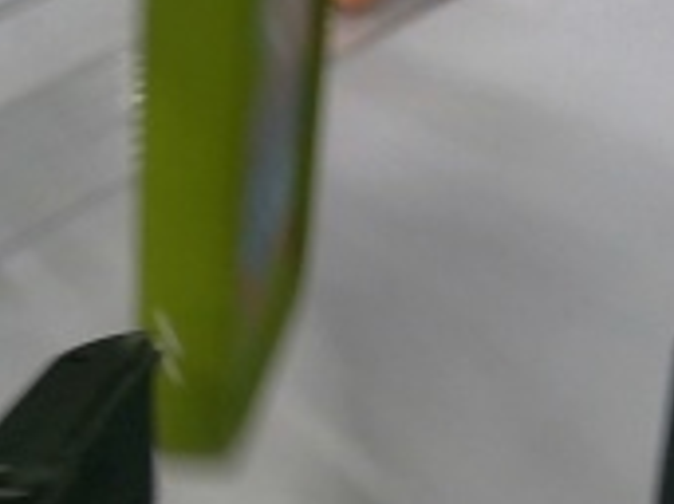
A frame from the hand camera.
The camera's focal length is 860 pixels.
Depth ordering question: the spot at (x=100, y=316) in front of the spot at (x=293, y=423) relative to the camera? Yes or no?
No

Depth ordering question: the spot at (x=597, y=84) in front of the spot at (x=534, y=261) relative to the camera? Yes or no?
No

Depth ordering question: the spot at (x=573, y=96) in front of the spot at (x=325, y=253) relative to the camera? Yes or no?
No

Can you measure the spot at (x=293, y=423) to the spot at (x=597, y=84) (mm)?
167 mm

